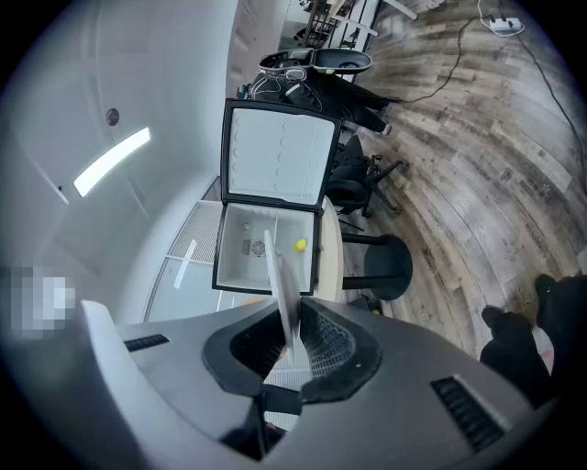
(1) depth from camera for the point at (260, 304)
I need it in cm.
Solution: 9cm
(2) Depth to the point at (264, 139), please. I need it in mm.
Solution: 446mm
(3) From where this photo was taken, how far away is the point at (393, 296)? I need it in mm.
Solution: 855mm
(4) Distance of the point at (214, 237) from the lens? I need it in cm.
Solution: 181cm
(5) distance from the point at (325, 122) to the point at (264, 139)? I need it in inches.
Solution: 9in
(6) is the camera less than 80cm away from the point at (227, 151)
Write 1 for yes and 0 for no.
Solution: 1
